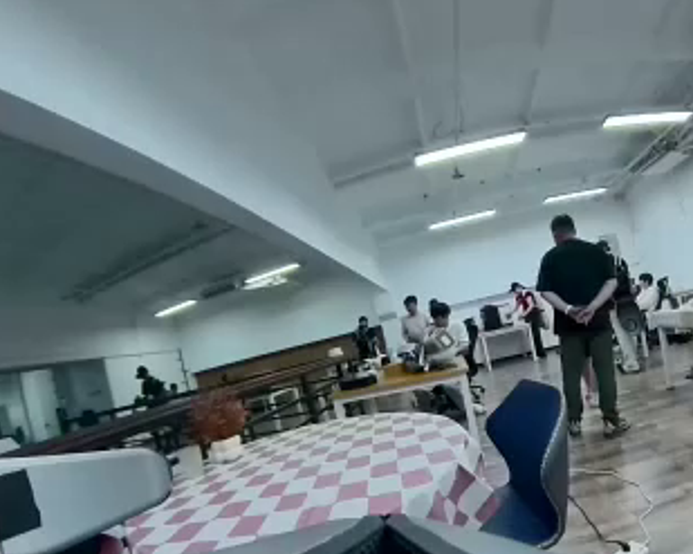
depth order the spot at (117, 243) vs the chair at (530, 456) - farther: The spot at (117, 243).
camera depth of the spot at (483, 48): 10 feet.
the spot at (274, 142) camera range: 10 feet.
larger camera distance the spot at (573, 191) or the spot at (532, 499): The spot at (573, 191).
